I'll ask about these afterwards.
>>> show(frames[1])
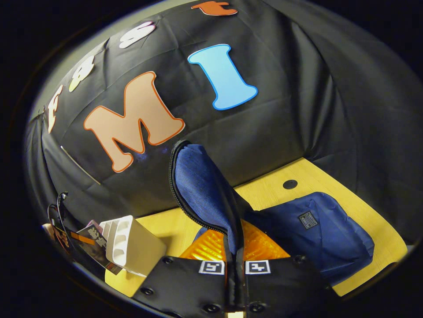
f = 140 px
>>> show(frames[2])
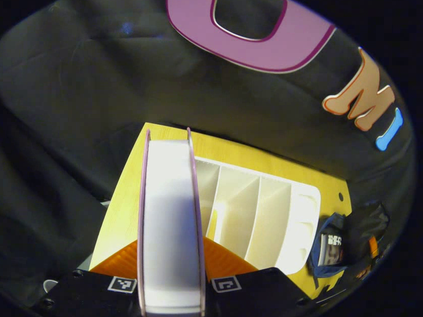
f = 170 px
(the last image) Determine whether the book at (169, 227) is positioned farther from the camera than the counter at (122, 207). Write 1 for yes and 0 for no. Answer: 0
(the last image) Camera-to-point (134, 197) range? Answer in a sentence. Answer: That's 331mm.
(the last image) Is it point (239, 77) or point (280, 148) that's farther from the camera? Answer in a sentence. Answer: Point (280, 148) lies farther out.
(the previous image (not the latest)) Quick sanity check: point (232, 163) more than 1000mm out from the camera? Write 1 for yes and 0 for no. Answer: 0
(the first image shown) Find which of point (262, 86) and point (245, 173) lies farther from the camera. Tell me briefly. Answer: Looks like point (245, 173).
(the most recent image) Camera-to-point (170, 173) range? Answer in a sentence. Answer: That's 120mm.
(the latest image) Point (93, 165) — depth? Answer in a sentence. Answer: It's 424mm away.
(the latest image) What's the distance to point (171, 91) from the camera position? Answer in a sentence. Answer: The depth is 326mm.
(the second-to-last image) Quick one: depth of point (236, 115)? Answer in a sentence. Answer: Point (236, 115) sits about 419mm away.
